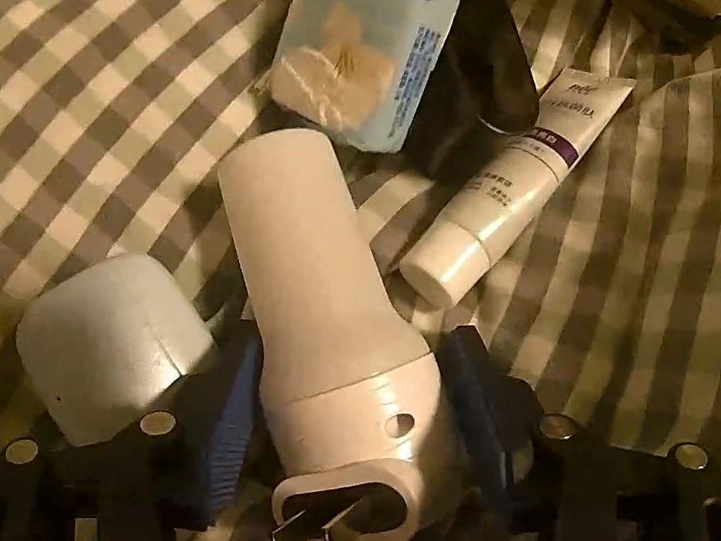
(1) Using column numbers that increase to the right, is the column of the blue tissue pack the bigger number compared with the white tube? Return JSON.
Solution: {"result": "no"}
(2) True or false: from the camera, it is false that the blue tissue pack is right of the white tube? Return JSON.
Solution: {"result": "true"}
